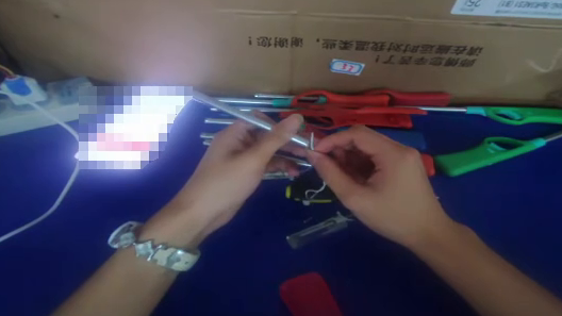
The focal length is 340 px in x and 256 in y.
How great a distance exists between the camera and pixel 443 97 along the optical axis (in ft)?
1.478

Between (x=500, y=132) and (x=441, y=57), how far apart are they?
150 mm

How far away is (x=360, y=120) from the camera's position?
420mm

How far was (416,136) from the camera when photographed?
409 millimetres

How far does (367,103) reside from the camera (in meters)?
0.442

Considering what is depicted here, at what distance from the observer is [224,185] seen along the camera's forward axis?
0.854 ft

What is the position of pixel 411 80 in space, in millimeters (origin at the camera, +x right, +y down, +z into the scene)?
(176, -135, 430)

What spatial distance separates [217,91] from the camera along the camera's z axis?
1.582ft

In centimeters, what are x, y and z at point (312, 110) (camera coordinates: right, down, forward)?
(4.0, -7.9, 42.8)

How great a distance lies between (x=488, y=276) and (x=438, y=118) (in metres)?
0.263

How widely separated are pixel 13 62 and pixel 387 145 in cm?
48.5

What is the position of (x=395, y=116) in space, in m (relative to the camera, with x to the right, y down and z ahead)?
(0.149, -0.070, 0.429)

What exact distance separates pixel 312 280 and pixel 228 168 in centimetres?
14.3

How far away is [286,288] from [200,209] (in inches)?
4.72

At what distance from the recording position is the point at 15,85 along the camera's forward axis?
403 mm

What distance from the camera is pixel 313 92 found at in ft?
1.468

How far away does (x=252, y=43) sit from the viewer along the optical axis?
0.388 meters
